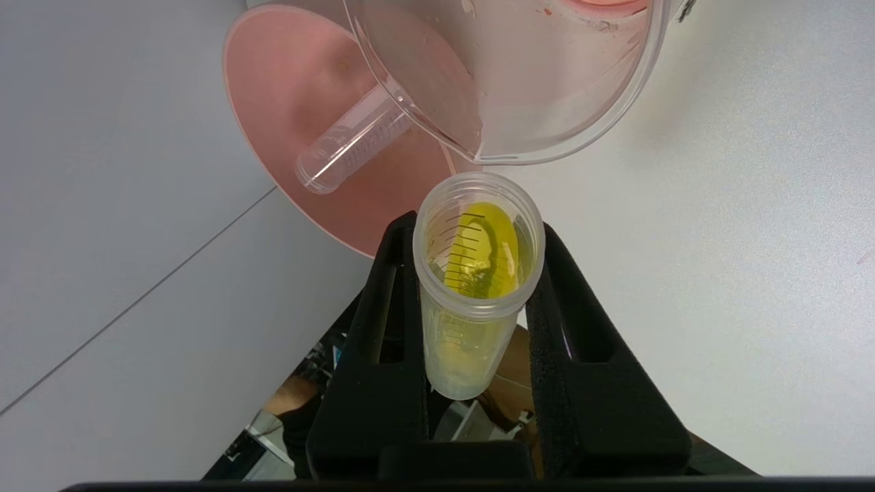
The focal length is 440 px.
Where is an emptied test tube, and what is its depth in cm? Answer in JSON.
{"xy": [374, 121], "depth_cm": 24.7}
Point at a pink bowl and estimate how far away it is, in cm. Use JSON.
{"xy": [299, 77], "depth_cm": 25.9}
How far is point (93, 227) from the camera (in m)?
0.284
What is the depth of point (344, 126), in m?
0.252
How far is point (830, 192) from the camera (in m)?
0.185
